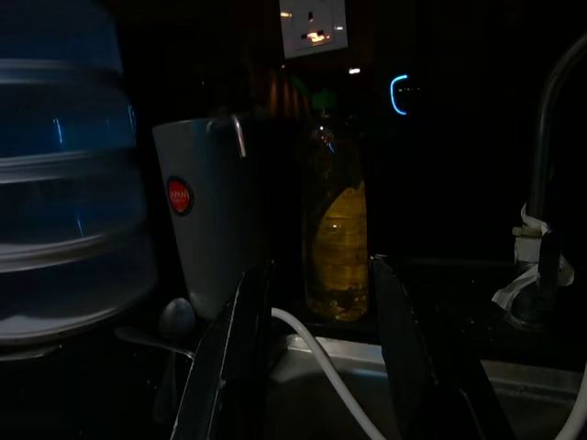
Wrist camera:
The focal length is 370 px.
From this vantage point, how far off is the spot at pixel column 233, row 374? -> approx. 68 millimeters
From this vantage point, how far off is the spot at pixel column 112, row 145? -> approx. 532 millimeters
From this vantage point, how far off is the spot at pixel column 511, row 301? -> approx. 343 millimeters
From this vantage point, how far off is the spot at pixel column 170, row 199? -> approx. 436 millimeters
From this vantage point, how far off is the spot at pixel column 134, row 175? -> approx. 540 millimeters
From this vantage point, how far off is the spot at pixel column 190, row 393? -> approx. 66 millimeters
